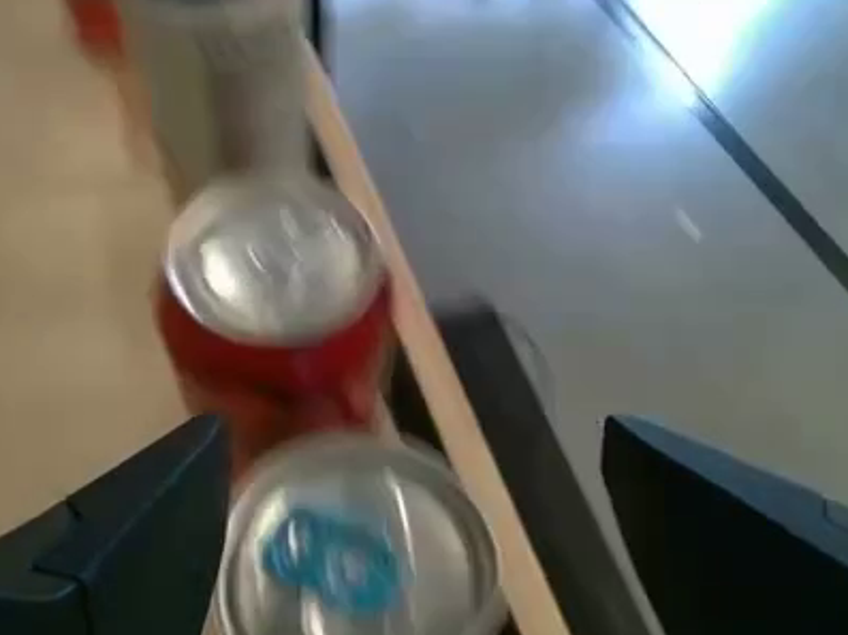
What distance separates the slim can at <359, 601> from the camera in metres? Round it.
0.12 meters

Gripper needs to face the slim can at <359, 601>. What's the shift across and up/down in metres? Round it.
Left by 0.01 meters and down by 0.03 meters

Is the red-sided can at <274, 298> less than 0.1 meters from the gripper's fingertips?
Yes

